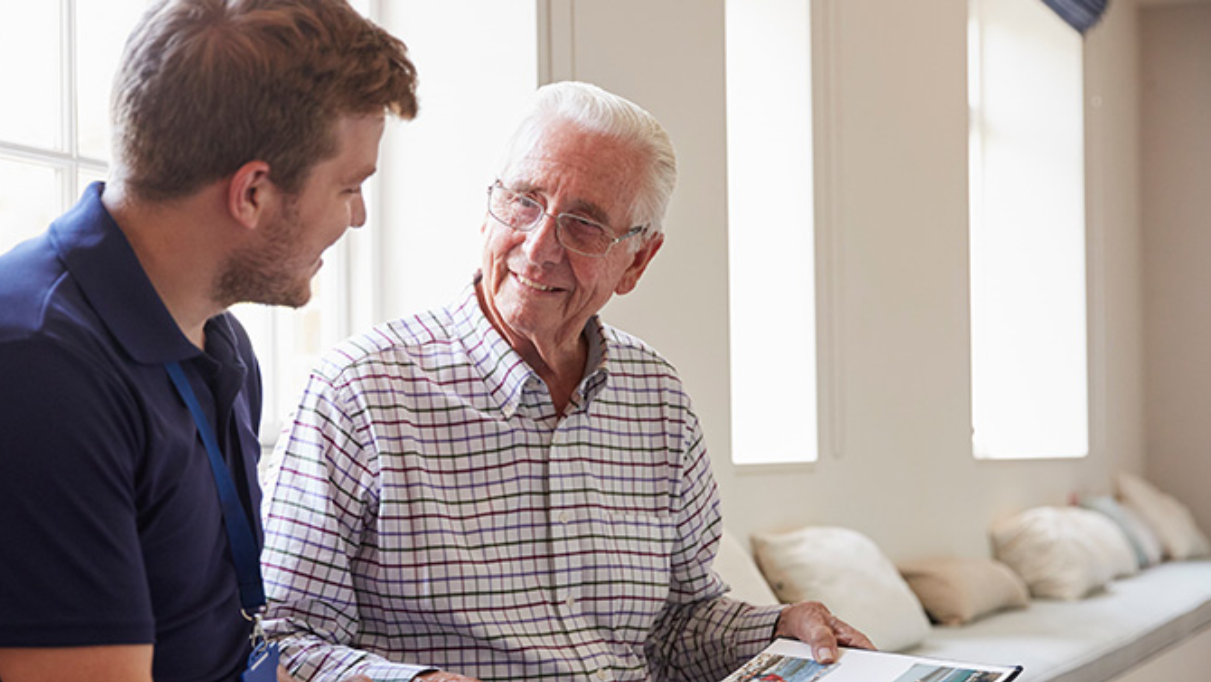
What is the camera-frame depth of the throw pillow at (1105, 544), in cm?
560.5
